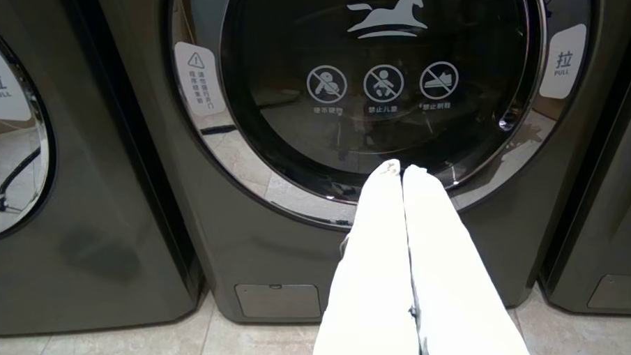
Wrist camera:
The real-world distance between the point at <233, 190> and the point at <79, 17> is approximately 29.8 centimetres.
The camera sees the point at <233, 190> at a depth of 73.1 centimetres.
The range from the camera to the point at <620, 63> is 62.8 centimetres.
A straight line from the point at <134, 316> to the point at <183, 201> would be 35.4 centimetres long.
When the point at <134, 316> and the point at <79, 17> are compared by distance to the camera, the closer is the point at <79, 17>.
The depth of the point at <253, 310> is 93.8 centimetres.
Seen from the camera, the point at <546, 101> lies at a depth of 62.0 centimetres.
